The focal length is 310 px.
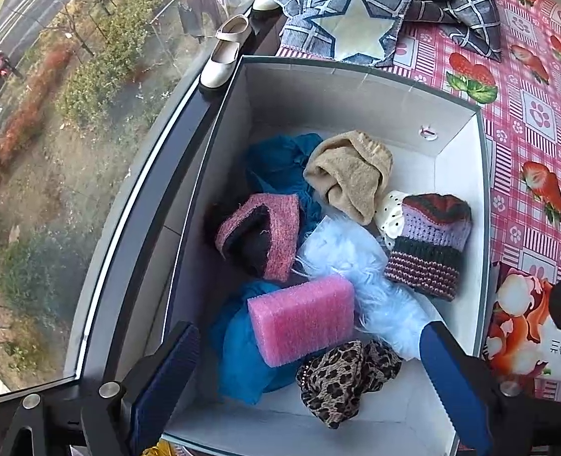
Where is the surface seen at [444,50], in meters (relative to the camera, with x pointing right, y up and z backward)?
(0.218, 0.250, -0.330)

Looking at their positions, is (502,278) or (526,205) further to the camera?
(526,205)

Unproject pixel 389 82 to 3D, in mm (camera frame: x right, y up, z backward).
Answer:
(84, 117, -214)

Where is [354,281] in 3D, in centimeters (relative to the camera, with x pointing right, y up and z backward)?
(5.1, -3.7, -20.8)

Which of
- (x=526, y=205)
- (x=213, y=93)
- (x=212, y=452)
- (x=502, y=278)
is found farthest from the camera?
(x=213, y=93)

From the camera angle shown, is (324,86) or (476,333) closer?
(476,333)

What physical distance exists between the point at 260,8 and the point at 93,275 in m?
0.88

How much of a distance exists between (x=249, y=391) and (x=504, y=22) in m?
0.67

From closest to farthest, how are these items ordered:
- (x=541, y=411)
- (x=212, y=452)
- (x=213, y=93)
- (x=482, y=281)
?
(x=541, y=411) < (x=212, y=452) < (x=482, y=281) < (x=213, y=93)

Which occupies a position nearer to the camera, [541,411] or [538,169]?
[541,411]

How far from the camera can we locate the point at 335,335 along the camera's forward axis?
0.641 feet

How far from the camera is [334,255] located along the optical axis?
0.21 metres

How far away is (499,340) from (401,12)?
0.39 meters

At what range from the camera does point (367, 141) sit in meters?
0.24

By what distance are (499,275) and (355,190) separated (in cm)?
14.2

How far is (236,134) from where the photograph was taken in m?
0.25

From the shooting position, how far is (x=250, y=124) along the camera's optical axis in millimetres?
288

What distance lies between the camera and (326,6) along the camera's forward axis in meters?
0.30

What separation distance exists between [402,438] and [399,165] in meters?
0.25

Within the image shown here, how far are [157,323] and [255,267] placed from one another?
678 millimetres

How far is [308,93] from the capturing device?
0.25 m

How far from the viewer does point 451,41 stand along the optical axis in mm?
336

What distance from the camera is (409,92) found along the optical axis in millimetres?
216
